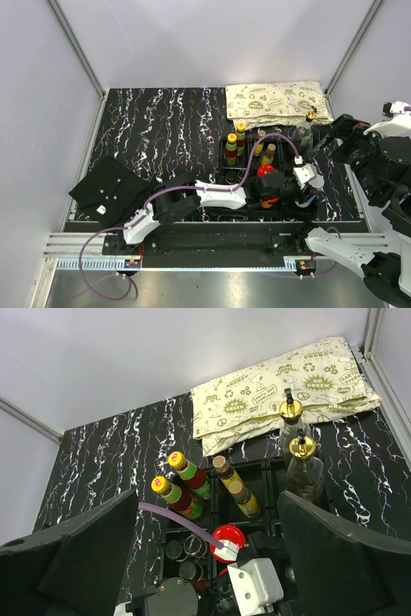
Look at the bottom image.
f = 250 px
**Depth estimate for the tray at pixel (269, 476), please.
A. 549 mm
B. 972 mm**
A. 549 mm

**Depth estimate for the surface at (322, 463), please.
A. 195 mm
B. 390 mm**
B. 390 mm

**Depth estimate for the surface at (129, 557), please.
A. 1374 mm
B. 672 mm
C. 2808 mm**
B. 672 mm

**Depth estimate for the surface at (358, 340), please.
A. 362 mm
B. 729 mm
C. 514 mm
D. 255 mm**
B. 729 mm

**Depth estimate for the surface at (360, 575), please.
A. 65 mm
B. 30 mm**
A. 65 mm

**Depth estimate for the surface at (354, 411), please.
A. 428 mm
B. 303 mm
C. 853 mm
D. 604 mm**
D. 604 mm

